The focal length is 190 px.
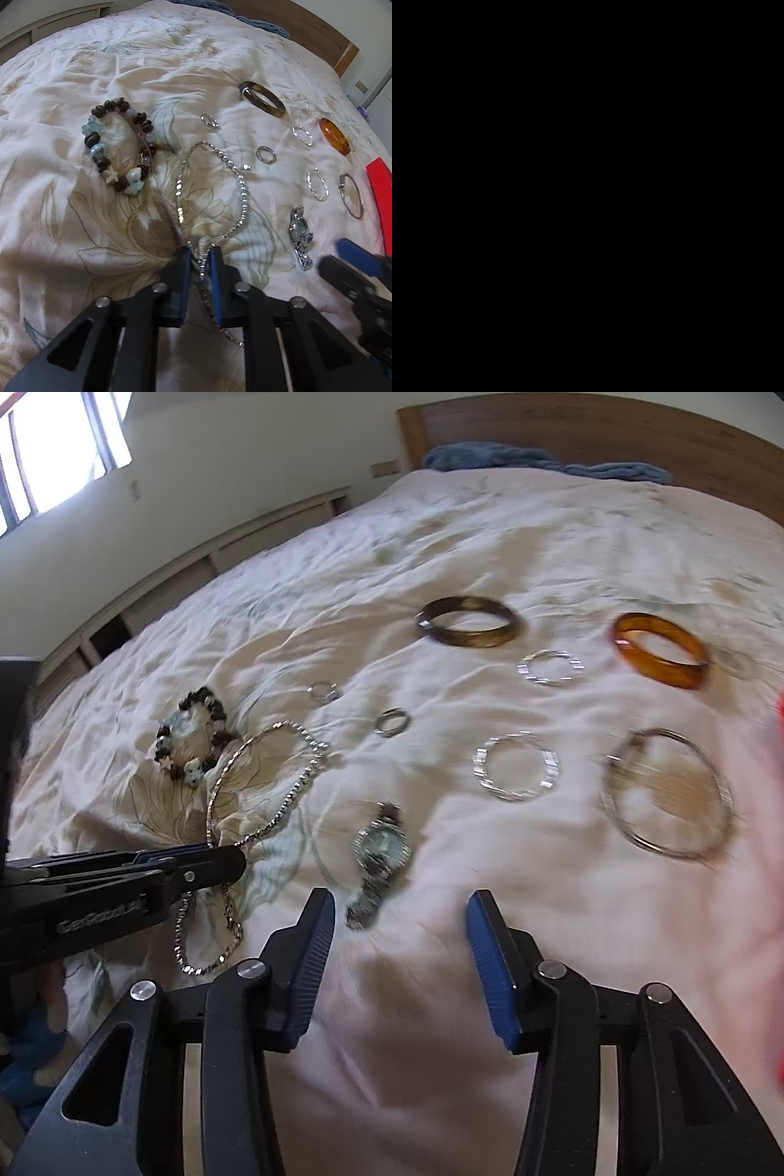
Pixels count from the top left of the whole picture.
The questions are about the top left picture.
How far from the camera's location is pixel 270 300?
0.226 ft

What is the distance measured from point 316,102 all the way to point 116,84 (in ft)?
1.40

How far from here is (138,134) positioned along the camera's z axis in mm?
124

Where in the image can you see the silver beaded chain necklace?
(241,193)

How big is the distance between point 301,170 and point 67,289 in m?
0.22

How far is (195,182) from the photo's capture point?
131mm

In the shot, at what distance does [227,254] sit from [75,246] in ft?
0.29

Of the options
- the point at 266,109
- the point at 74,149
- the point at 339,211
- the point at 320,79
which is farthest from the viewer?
the point at 320,79

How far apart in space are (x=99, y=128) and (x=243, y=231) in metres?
0.12

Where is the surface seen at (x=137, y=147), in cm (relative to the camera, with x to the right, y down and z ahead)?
(-4.1, -3.5, 12.3)

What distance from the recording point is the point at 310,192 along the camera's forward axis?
0.17m

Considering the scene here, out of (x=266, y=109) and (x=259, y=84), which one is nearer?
(x=266, y=109)

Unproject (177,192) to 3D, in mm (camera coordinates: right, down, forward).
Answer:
(-13, -2, 121)

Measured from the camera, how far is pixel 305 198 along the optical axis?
16.0 cm

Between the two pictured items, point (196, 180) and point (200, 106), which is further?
point (200, 106)

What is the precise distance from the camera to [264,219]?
131 mm

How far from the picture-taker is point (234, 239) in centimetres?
11.5

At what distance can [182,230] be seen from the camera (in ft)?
0.36
